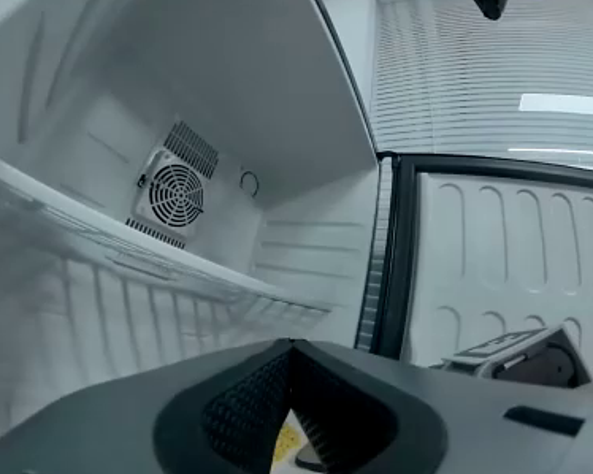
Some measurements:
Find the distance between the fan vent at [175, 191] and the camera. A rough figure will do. It's roughly 27 centimetres from the lens.
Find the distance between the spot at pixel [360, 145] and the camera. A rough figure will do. It's roughly 33 centimetres from the lens.
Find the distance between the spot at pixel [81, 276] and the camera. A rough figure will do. It's roughly 20 centimetres from the lens.
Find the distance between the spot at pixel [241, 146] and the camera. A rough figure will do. It's roughly 36 centimetres from the lens.
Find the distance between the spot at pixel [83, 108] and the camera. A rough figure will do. It's roughly 18 centimetres from the lens.
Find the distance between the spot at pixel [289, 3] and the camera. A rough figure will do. It's roughly 16 centimetres from the lens.
